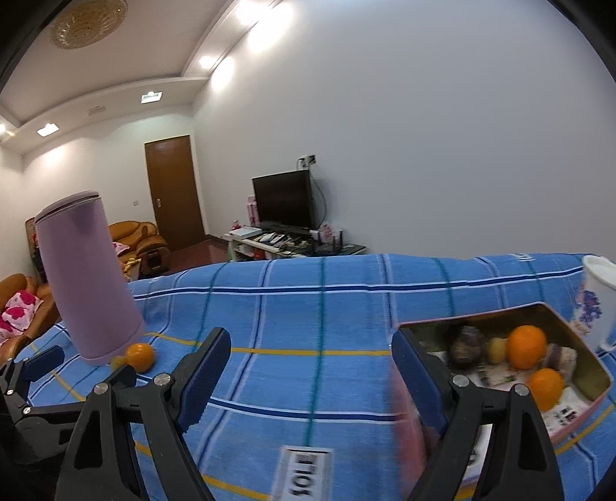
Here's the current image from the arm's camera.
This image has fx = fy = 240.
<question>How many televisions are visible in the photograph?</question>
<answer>There is one television visible.</answer>
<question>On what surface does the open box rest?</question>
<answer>A blue striped and checked cloth.</answer>
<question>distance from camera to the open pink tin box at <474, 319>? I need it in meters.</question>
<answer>0.19</answer>
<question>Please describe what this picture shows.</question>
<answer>Two black grippers with blue pads extend over a blue patterned cloth holding an open box of fruit and other items, a tall mauve container and a white cup, with a living room containing a television and brown seating in the background.</answer>
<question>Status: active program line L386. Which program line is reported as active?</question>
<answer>The active program line is L386.</answer>
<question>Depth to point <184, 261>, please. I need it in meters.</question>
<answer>3.28</answer>
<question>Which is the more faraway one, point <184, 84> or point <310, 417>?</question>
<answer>point <184, 84></answer>
